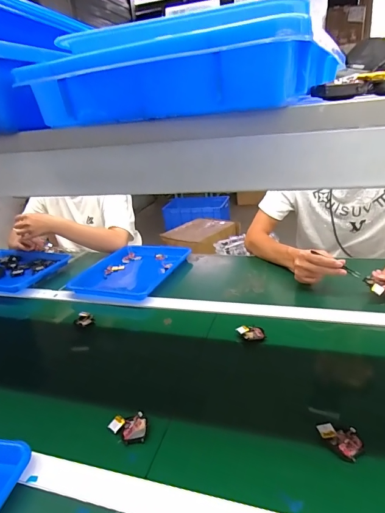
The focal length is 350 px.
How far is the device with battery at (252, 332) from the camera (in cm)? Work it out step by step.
Edges: (236, 331), (265, 335)
Real size ≈ 5.9 cm
Size in the image = √((265 - 236)² + (335 - 331)²) = 29 px
Depth = focal length · real size / size in the image = 350 · 5.9 / 29 = 71.2 cm
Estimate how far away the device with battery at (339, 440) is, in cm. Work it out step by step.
Edges: (318, 424), (355, 461)
Real size ≈ 6.9 cm
Size in the image = √((355 - 318)² + (461 - 424)²) = 52 px
Depth = focal length · real size / size in the image = 350 · 6.9 / 52 = 46.4 cm
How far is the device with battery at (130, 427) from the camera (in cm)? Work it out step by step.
Edges: (107, 427), (147, 427)
Real size ≈ 5.8 cm
Size in the image = 147 - 107 = 40 px
Depth = focal length · real size / size in the image = 350 · 5.8 / 40 = 50.8 cm
